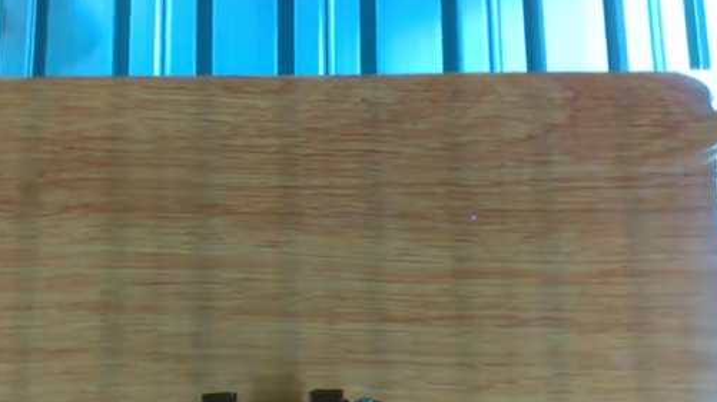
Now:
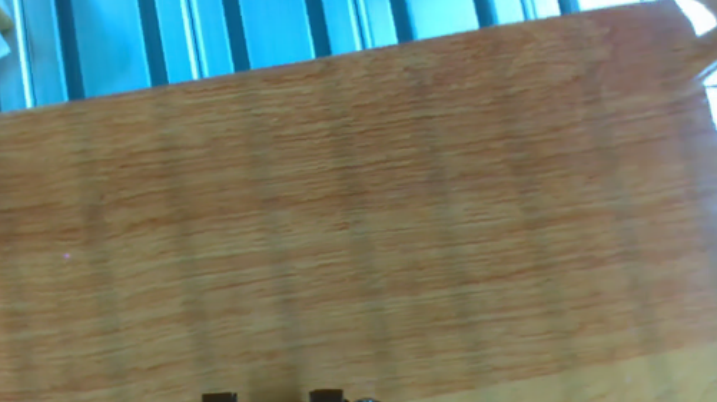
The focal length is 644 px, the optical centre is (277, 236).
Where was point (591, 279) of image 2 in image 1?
[510, 338]
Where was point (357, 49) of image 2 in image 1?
[319, 73]
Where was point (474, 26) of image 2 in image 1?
[438, 70]
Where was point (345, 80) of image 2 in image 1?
[302, 102]
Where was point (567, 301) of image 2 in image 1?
[482, 356]
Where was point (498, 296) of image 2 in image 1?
[414, 339]
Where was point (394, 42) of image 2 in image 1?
[357, 72]
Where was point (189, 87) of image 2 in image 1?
[148, 82]
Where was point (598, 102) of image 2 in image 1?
[548, 164]
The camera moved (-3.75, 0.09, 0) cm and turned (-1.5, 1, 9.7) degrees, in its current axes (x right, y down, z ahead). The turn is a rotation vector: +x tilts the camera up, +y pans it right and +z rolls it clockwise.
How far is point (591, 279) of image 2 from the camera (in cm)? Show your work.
Same point in image 1: (510, 338)
Lens distortion: small
Without the rotation = (510, 338) rotated by (1.5, -1, -9.7) degrees = (509, 281)
Parallax in x = 509 - 591 = -82 px
Pixels from centre = 509 - 277 = 232 px
Depth = (focal length · move right - pixels from centre · move ahead) / parallax = (644 · (-3.75) - 232 · 0) / (-82) = (-2415 - 0) / (-82) = -2415 / (-82) = 29.5 cm
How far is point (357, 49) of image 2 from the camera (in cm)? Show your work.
Same point in image 1: (319, 73)
Lens distortion: small
Without the rotation = (319, 73) rotated by (1.5, -1, -9.7) degrees = (278, 51)
Parallax in x = 278 - 357 = -79 px
Pixels from centre = 278 - 277 = 1 px
Depth = (focal length · move right - pixels from centre · move ahead) / parallax = (644 · (-3.75) - 1 · 0) / (-79) = (-2415 - 0) / (-79) = -2415 / (-79) = 30.6 cm
